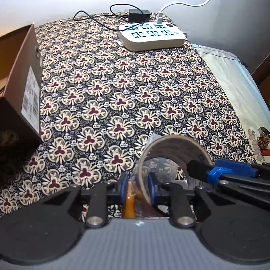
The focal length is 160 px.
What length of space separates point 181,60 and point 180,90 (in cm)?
10.8

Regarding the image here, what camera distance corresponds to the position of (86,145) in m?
0.22

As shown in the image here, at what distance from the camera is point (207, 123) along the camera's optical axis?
10.49 inches

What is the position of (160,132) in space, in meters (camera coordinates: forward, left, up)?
(0.246, -0.041, 0.004)

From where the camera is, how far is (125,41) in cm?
30.9

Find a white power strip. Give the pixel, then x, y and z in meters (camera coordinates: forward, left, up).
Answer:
(152, 35), at (0.311, -0.040, 0.236)

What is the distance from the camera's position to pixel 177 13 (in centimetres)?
46.5

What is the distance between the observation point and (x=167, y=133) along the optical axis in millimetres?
246

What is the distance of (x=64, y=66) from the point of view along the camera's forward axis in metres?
0.28

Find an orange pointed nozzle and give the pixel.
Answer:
(129, 201)

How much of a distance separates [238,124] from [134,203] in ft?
0.92

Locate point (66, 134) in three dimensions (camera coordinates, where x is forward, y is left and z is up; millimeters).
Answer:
(223, 107, 1)

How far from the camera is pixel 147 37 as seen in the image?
304mm

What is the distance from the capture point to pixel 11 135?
0.524ft

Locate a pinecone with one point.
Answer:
(264,140)

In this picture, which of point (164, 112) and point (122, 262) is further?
point (164, 112)

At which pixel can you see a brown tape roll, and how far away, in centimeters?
[177, 141], 15.3 centimeters

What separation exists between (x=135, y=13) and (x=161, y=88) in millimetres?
292

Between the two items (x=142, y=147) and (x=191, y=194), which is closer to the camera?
(x=191, y=194)

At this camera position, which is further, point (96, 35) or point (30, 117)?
point (96, 35)

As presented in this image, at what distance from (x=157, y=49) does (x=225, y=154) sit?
287 millimetres

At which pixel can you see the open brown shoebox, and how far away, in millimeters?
[30,93], 186 millimeters
